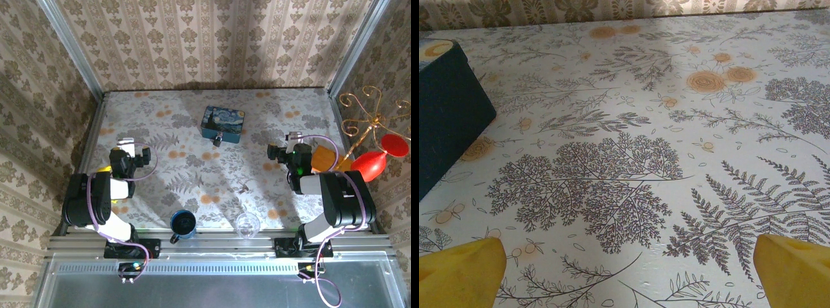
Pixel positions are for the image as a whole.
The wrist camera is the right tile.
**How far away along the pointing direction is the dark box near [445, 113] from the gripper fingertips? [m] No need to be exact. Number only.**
0.13

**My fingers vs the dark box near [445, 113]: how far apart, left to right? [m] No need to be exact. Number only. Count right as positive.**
-0.15

